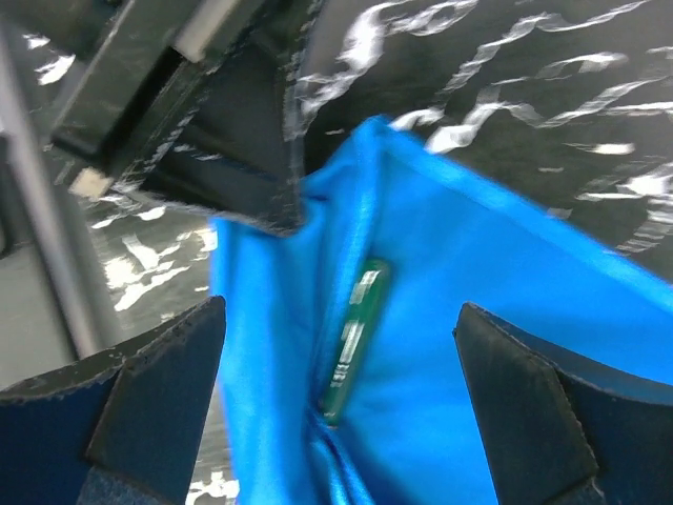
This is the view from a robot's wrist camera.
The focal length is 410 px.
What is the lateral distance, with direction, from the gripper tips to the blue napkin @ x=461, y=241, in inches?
Right by 2.2 in.
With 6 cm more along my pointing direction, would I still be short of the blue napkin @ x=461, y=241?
No.
